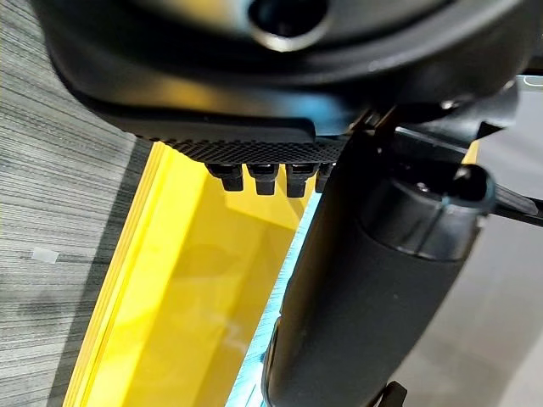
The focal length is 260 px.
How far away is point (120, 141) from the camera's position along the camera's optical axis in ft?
1.813

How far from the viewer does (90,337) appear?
1.539ft

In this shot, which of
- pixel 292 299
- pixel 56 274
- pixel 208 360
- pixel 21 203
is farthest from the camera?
pixel 208 360

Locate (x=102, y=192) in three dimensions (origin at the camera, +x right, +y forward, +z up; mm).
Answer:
(-395, 560, 48)

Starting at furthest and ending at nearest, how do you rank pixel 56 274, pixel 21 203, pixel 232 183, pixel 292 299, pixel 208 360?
pixel 208 360
pixel 56 274
pixel 21 203
pixel 232 183
pixel 292 299

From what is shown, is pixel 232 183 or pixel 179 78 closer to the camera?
pixel 179 78

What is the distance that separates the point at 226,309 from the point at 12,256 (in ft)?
1.477

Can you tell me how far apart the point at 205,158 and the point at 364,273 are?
7.3 centimetres

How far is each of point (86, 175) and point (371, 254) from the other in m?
0.641

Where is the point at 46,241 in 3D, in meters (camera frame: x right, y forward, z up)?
(-0.479, 0.516, -0.055)

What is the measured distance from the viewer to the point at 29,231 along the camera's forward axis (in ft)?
1.613

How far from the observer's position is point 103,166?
54.5 centimetres

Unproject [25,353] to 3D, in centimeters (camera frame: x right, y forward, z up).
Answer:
(-56.7, 55.2, -30.6)

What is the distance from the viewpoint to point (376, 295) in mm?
62

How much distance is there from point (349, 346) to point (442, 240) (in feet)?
0.129

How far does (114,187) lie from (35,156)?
0.142 m

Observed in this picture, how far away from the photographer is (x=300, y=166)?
14.5 cm

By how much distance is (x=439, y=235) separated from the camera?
0.174ft

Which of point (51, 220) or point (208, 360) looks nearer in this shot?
point (51, 220)

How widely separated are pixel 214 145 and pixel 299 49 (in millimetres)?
50

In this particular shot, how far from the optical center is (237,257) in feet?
2.124

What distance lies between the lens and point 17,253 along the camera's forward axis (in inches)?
19.21
